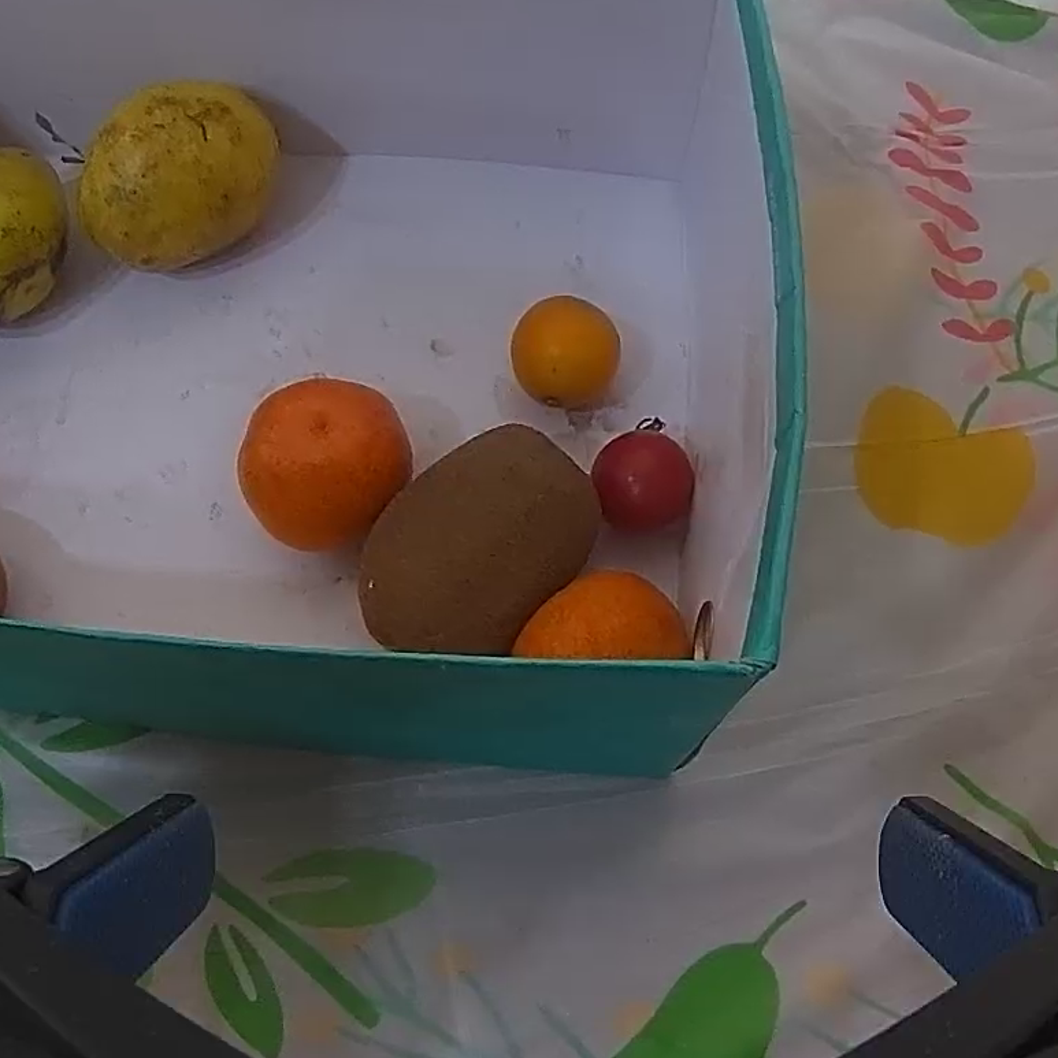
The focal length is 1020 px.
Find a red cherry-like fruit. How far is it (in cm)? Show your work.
Pixel: (646, 482)
Edges: (620, 436), (666, 528)
Apparent size = √((666 - 620)² + (528 - 436)²) = 103 px
Actual size ≈ 2.7 cm
Distance from the camera = focal length × actual size / apparent size = 1020 × 2.7 / 103 = 26.7 cm
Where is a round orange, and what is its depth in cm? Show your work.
Pixel: (326, 450)
Edges: (245, 500), (399, 423)
Apparent size = √((399 - 245)² + (500 - 423)²) = 172 px
Actual size ≈ 4.6 cm
Distance from the camera = focal length × actual size / apparent size = 1020 × 4.6 / 172 = 27.3 cm
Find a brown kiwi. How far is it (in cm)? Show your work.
Pixel: (486, 531)
Edges: (405, 486), (537, 609)
Apparent size = √((537 - 405)² + (609 - 486)²) = 180 px
Actual size ≈ 4.6 cm
Distance from the camera = focal length × actual size / apparent size = 1020 × 4.6 / 180 = 26.1 cm
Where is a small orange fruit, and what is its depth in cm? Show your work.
Pixel: (608, 611)
Edges: (534, 614), (679, 614)
Apparent size = 679 - 534 = 145 px
Actual size ≈ 3.4 cm
Distance from the camera = focal length × actual size / apparent size = 1020 × 3.4 / 145 = 23.9 cm
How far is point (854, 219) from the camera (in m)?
0.331
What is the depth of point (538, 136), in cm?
31.8
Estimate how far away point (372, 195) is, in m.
0.326
